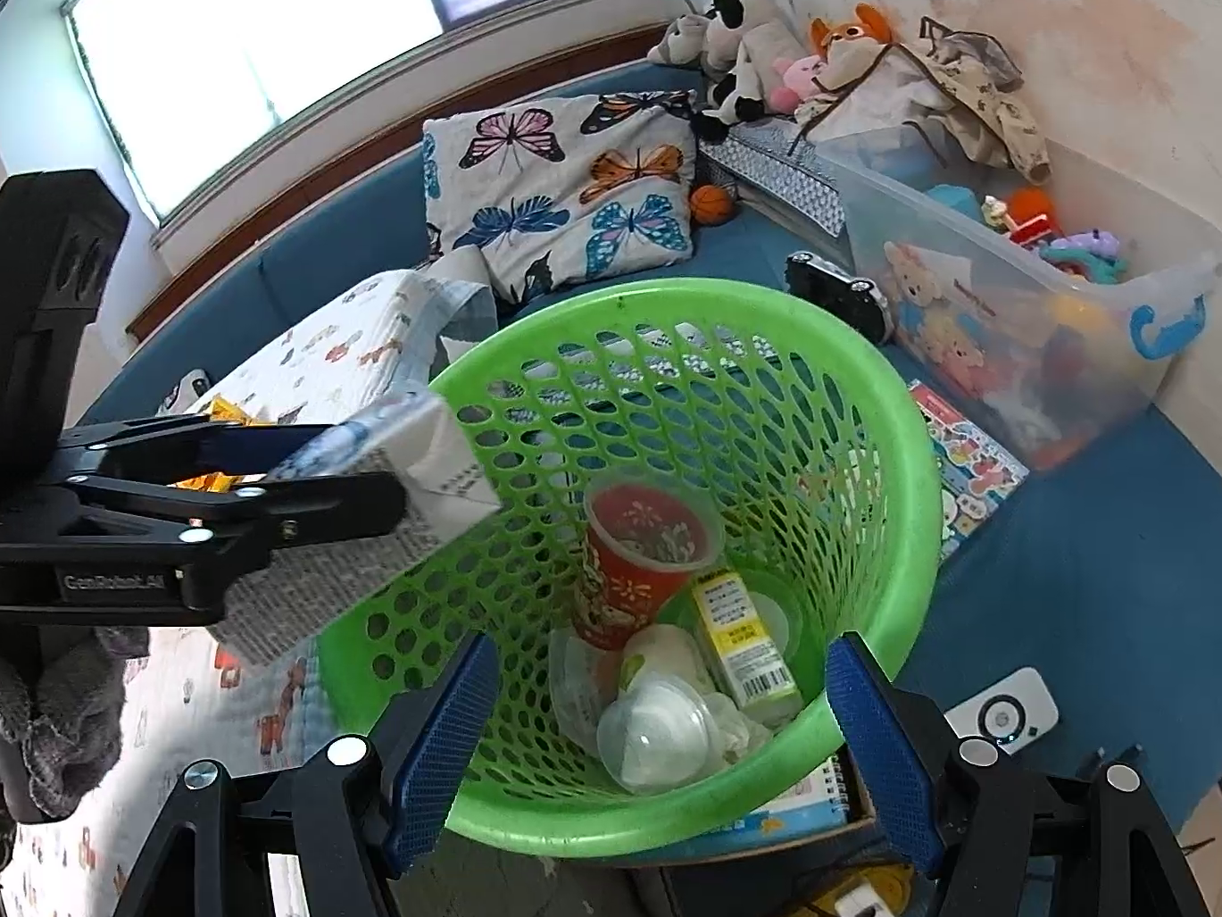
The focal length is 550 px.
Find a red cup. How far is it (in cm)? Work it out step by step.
Pixel: (654, 530)
Opposite edges: (644, 627), (657, 477)
Span in pixels = sqrt((657 - 644)^2 + (627 - 477)^2) = 151 px
Real span: about 10.0 cm
Distance from the camera = focal length * real span / span in pixels = 550 * 10.0 / 151 = 36.4 cm
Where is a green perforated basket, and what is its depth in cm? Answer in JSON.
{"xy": [738, 389], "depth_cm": 30.1}
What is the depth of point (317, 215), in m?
0.99
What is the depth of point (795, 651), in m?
0.37
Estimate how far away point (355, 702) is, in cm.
18.1
